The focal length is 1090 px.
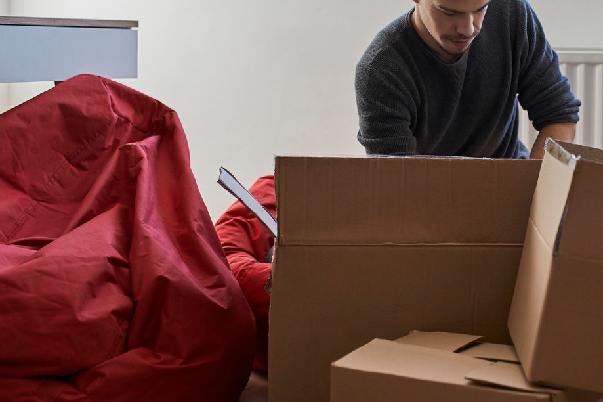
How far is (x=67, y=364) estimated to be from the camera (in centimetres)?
161

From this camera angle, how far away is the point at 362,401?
1393 mm

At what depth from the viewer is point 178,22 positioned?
3.08 meters

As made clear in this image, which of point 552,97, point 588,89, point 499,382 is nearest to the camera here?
point 499,382

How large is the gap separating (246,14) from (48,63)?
778 millimetres

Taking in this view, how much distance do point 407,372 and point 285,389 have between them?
0.30 meters

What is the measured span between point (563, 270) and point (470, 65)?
0.75 metres

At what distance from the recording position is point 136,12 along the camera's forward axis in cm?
312

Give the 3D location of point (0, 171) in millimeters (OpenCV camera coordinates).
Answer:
(-489, -52, 1882)

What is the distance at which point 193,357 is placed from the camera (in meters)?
1.66

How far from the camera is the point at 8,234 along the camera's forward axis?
180cm

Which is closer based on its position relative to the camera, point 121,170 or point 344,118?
point 121,170

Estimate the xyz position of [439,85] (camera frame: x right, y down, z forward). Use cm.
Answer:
(24, -20, 191)

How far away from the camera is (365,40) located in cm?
287

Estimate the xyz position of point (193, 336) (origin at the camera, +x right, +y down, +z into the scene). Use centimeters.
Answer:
(-16, 20, 167)

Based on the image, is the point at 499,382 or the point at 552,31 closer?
the point at 499,382

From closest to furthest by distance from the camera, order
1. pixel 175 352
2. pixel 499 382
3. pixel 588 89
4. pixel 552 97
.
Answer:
pixel 499 382 → pixel 175 352 → pixel 552 97 → pixel 588 89

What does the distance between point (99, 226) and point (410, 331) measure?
528 millimetres

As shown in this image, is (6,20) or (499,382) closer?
(499,382)

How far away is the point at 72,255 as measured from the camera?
66.4 inches

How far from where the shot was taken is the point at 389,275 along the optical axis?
1.57 m

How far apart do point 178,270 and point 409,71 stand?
0.52 metres

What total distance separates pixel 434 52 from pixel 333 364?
0.69 metres
